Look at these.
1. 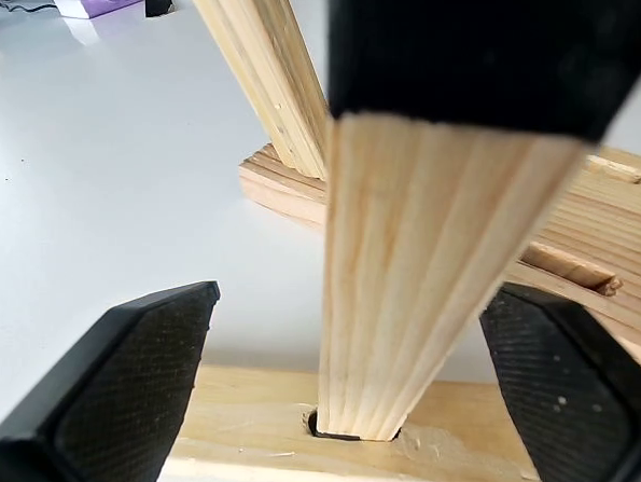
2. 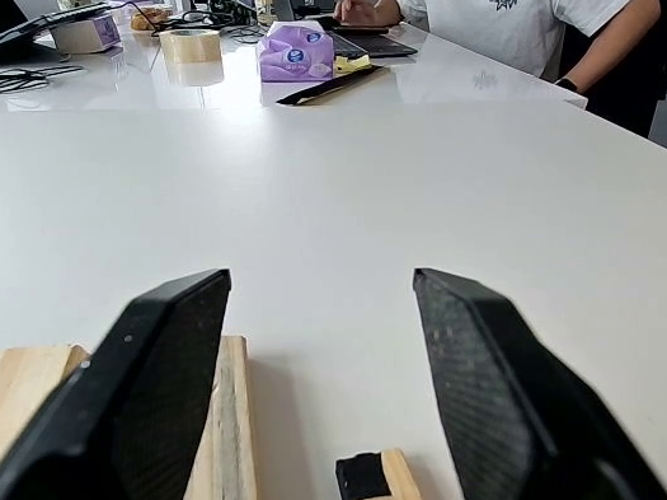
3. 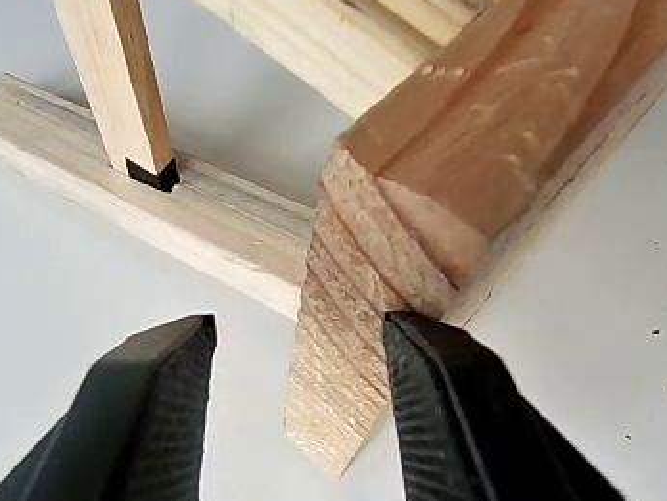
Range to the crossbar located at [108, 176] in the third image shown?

Approx. 9.5 inches

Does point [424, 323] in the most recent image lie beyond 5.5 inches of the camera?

No

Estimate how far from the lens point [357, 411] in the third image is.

Approx. 5.3 inches

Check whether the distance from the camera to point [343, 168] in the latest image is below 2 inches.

No

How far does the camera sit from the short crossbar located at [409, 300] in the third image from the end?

Approx. 2.3 inches

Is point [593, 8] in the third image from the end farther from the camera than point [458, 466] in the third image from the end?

No

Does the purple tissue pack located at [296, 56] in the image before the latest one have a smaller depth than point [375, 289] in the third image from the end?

No

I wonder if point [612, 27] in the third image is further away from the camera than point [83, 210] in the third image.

No

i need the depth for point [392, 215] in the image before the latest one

Approx. 11.0 inches

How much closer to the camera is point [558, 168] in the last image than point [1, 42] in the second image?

23.4 inches

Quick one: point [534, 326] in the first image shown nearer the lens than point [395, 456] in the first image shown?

Yes

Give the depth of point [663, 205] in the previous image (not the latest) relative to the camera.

Approx. 11.2 inches

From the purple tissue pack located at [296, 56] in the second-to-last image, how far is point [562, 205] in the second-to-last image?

Approx. 18.0 inches

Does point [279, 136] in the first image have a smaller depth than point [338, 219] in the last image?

No

